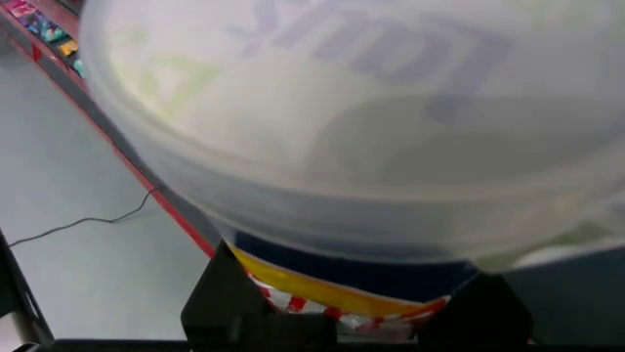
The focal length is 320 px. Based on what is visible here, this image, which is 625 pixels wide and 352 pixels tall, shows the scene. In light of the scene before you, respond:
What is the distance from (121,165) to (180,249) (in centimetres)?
55.5

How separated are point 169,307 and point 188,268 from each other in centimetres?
14.3

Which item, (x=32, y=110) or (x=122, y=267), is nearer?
(x=122, y=267)

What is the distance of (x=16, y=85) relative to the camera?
1.896 meters

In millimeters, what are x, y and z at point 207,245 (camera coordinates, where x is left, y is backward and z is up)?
(373, -1169, -253)

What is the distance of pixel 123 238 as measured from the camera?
1291 millimetres

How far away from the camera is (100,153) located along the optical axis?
153.5 centimetres

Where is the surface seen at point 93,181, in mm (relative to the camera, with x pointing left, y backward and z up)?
(983, -1450, -20)

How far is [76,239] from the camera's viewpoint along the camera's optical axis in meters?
1.317

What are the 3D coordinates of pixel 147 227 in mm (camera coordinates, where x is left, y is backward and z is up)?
(658, -1301, -206)

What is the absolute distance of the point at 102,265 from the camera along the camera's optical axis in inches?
48.91

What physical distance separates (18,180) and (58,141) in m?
0.245

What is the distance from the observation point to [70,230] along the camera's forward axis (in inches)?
52.89

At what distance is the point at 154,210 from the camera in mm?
1336

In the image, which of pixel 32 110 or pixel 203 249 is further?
pixel 32 110

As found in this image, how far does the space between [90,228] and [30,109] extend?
96.1cm

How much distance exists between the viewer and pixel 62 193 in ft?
4.701

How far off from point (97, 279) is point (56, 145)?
812 millimetres

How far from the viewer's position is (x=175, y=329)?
3.527 ft

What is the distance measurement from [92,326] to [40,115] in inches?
49.53
